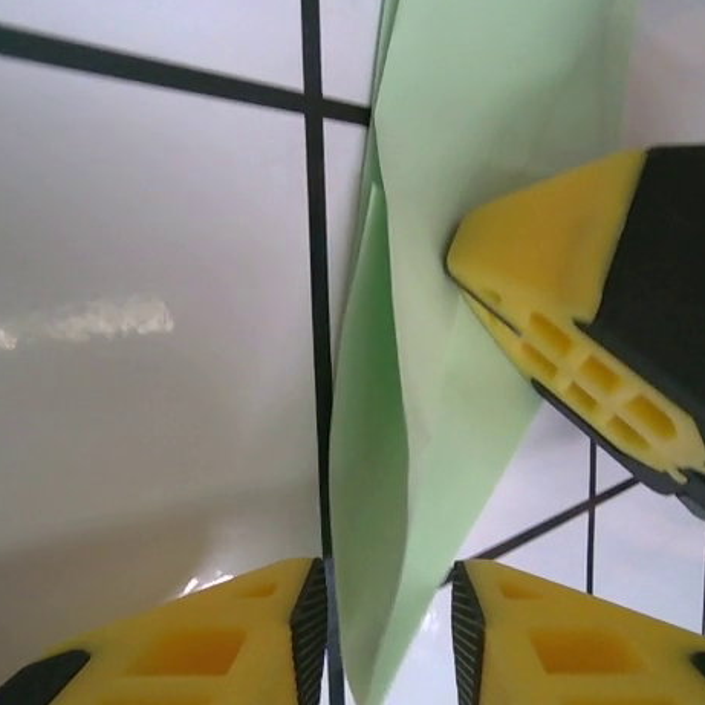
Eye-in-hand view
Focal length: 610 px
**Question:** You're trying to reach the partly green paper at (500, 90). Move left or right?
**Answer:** right

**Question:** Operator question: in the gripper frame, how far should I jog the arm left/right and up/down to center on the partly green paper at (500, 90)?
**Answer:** right by 26 millimeters, then up by 67 millimeters

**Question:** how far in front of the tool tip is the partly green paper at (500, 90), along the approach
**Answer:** around 84 millimeters

